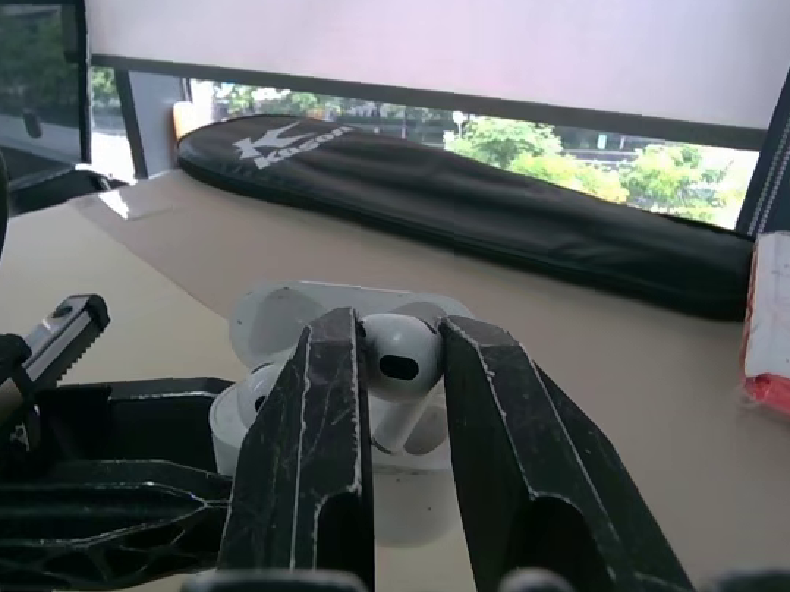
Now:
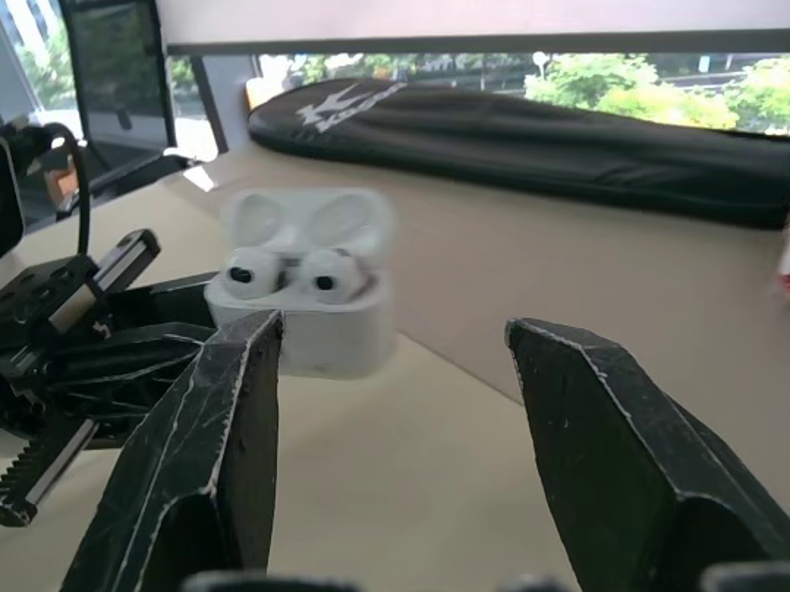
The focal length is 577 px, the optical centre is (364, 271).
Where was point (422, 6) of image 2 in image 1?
[360, 56]
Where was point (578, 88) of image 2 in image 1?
[491, 149]
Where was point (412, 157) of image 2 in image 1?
[349, 203]
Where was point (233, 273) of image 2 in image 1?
moved
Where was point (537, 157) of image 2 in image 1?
[468, 217]
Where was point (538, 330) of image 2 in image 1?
on the gripper
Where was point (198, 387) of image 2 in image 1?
on the gripper
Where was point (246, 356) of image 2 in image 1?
on the gripper
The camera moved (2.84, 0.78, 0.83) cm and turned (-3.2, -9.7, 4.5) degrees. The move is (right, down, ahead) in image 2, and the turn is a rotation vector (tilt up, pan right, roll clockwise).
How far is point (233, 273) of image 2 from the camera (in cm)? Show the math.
Match in image 1: it moved, so can't triangulate
Depth by eye ≈ 16.2 cm
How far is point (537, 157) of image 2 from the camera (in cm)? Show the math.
Match in image 1: (468, 217)
Lens distortion: small
Corrected for the turn = (468, 217) rotated by (3.2, 9.7, -4.5) degrees = (568, 169)
Shift in x = 568 − 537 = 31 px
Pixels from centre = 568 − 364 = 204 px
Depth = (focal length × move right − pixels from centre × move ahead) / shift = (577 × 2.84 − 204 × 0.83) / 31 = (1638.68 − 169.32) / 31 = 1469.36 / 31 = 47.4 cm
